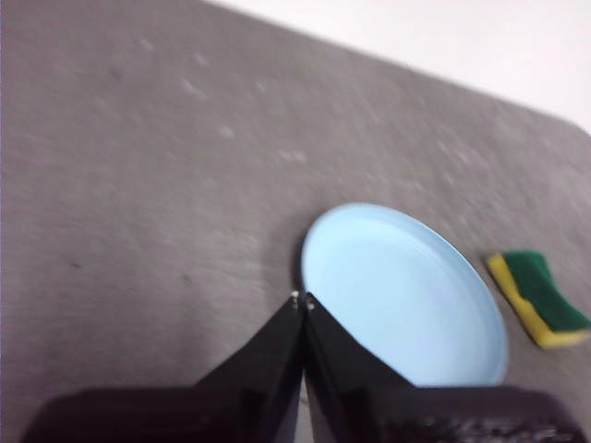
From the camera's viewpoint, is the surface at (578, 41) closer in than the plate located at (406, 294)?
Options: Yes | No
No
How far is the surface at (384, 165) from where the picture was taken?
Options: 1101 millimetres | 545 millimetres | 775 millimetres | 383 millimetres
545 millimetres
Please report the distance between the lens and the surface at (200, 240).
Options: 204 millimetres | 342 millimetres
342 millimetres
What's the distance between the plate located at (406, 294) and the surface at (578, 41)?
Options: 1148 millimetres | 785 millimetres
785 millimetres
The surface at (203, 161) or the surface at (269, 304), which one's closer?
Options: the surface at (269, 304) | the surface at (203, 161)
the surface at (269, 304)
